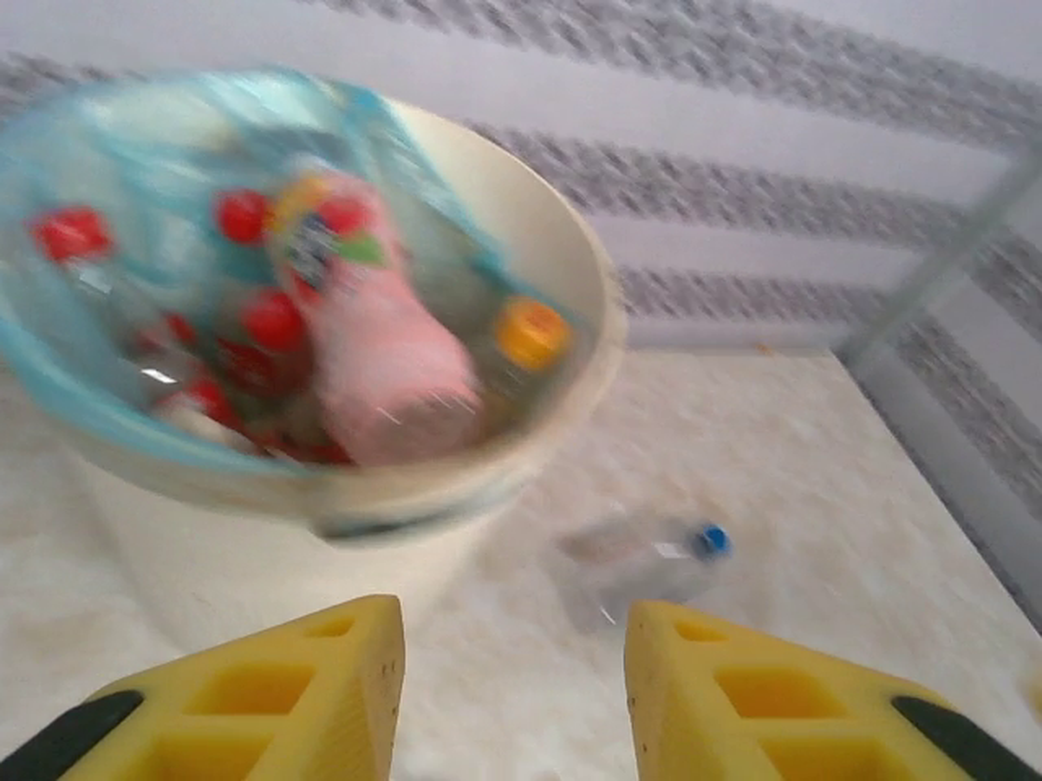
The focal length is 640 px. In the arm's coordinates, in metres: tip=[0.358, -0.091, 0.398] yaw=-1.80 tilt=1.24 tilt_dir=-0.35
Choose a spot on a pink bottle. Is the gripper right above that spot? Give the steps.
Pink bottle: pixel (396, 386)
Where the gripper would land: below the image
Offset right in the image ≈ -0.016 m
Offset up in the image ≈ 0.135 m
Image right, in the arm's axes = (cos(yaw), sin(yaw)) = (cos(-1.80), sin(-1.80)) = (-0.227, -0.974)
Image up, in the arm's axes = (-sin(yaw), cos(yaw)) = (0.974, -0.227)
Move = offset right * image right + offset up * image up = -0.016 * (-0.227, -0.974) + 0.135 * (0.974, -0.227) = (0.135, -0.015) m
Target = tip + move = (0.358, -0.091) + (0.135, -0.015) = (0.493, -0.106) m
Length of the move = sqrt(0.135^2 + (-0.015)^2) = 0.136 m
Lined up (within 0.02 m)? 0.136 >= 0.02, so no
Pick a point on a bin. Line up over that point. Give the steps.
Bin: pixel (236, 544)
Where the gripper would land: below the image
Offset right in the image ≈ -0.061 m
Offset up in the image ≈ 0.083 m
Image right, in the arm's axes = (cos(yaw), sin(yaw)) = (cos(-1.80), sin(-1.80)) = (-0.227, -0.974)
Image up, in the arm's axes = (-sin(yaw), cos(yaw)) = (0.974, -0.227)
Move = offset right * image right + offset up * image up = -0.061 * (-0.227, -0.974) + 0.083 * (0.974, -0.227) = (0.095, 0.041) m
Target = tip + move = (0.358, -0.091) + (0.095, 0.041) = (0.453, -0.050) m
Length of the move = sqrt(0.095^2 + 0.041^2) = 0.103 m
Lined up already (within 0.02 m)? 0.103 >= 0.02, so no
